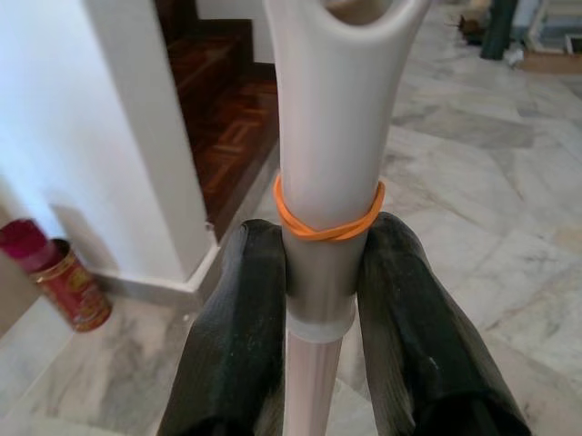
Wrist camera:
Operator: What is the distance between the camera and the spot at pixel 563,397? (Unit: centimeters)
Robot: 79.6 centimeters
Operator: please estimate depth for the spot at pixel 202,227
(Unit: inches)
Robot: 35.6 inches
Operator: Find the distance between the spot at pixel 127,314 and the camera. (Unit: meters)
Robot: 0.951 meters
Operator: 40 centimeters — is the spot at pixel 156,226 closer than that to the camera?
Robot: no
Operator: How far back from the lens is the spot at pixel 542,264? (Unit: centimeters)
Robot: 102.4 centimeters
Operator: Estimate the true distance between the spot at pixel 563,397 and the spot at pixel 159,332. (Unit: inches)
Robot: 36.3 inches
